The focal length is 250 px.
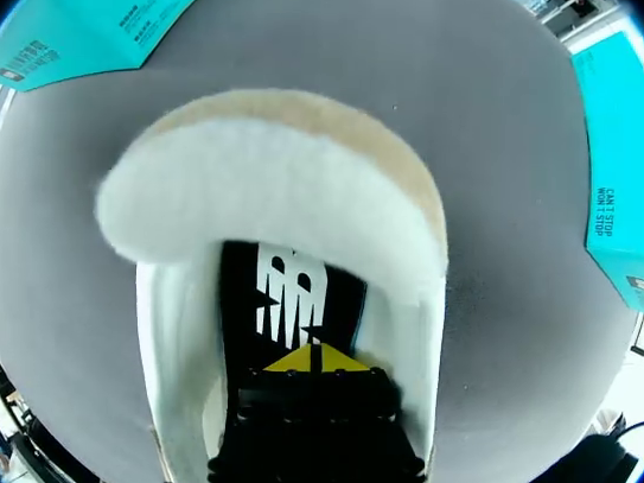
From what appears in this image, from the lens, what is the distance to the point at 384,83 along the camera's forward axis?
130 mm

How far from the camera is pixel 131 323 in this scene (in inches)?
5.17

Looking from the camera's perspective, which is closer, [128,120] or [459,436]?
[128,120]

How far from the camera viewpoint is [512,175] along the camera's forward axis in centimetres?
13.7

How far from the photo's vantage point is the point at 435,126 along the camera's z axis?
13.3 cm

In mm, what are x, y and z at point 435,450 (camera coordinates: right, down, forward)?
(106, 188, 149)

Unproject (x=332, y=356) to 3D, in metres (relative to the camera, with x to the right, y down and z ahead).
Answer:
(0.004, 0.044, 0.089)

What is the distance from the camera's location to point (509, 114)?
0.441 feet

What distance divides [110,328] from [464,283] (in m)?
0.256

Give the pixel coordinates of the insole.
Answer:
(292, 294)

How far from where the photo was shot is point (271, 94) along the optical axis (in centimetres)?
12.7

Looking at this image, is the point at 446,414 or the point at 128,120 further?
the point at 446,414

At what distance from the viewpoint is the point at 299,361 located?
0.282ft

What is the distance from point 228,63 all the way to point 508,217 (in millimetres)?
215

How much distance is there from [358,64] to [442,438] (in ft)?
0.974

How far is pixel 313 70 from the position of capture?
128 mm

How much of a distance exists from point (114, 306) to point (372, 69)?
0.241m
